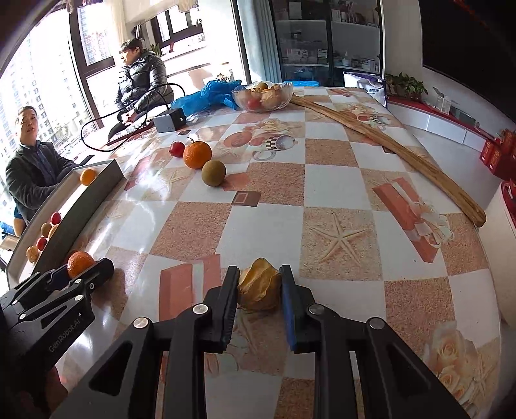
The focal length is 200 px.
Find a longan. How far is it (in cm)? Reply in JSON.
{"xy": [213, 173], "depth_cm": 19.0}
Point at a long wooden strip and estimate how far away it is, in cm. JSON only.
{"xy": [387, 141], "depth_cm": 21.0}
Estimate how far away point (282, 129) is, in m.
0.277
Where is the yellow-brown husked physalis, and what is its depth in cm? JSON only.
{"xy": [258, 283], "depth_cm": 10.2}
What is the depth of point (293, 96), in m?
0.382
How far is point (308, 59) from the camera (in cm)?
127.1
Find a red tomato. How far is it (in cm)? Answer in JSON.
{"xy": [177, 149], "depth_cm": 25.4}
